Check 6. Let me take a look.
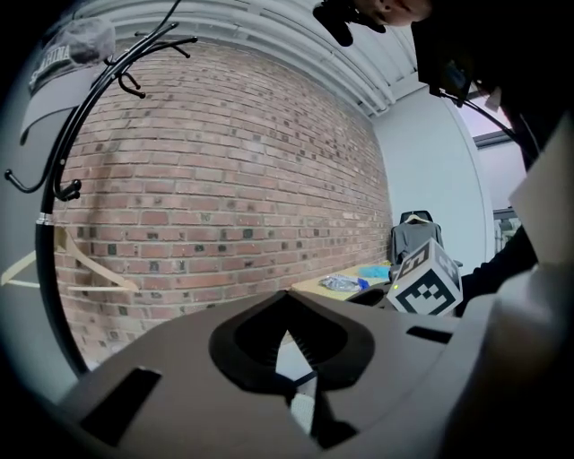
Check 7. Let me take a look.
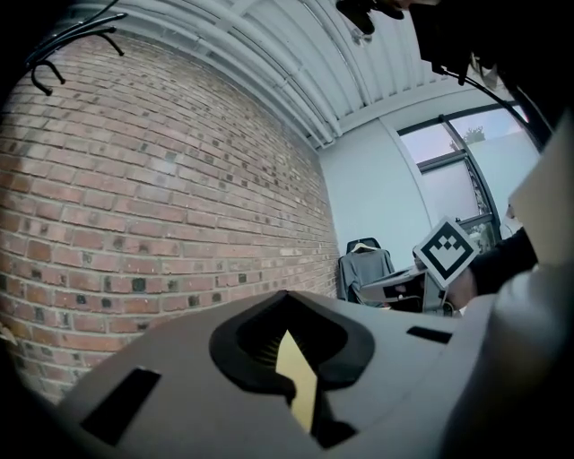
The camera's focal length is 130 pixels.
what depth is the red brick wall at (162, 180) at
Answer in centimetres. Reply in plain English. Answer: 37.1 cm.
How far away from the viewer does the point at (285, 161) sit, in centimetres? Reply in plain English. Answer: 107.8 cm.
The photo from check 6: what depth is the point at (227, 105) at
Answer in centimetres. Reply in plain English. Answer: Approximately 51.4 cm.
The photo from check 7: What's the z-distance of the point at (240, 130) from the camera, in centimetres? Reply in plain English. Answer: Looks like 73.3 cm.
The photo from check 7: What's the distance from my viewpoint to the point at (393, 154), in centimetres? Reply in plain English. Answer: That's 130.0 cm.
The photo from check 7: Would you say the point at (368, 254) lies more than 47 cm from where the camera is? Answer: yes
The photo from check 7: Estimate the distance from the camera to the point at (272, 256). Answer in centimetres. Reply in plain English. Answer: Roughly 71.2 cm.
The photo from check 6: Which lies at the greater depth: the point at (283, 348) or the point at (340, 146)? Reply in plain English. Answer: I'd go with the point at (340, 146).
